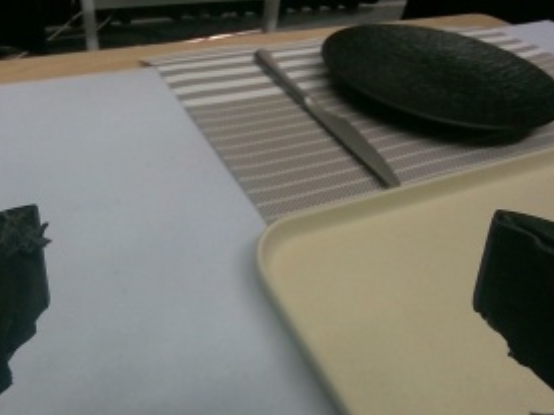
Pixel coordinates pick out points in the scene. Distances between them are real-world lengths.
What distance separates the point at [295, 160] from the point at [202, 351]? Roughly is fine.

Approximately 6 in.

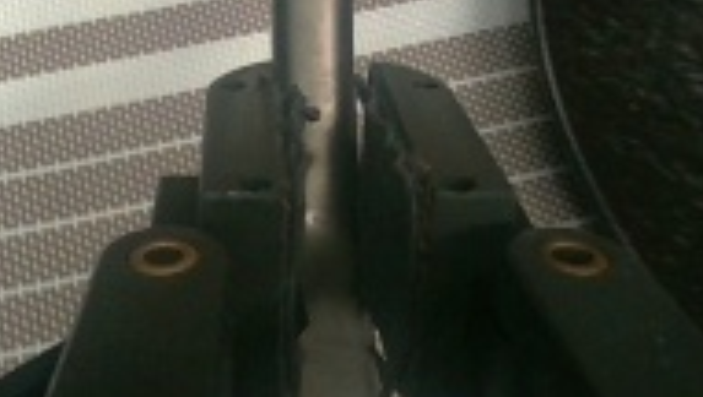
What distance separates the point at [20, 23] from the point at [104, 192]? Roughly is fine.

Approximately 2 in.

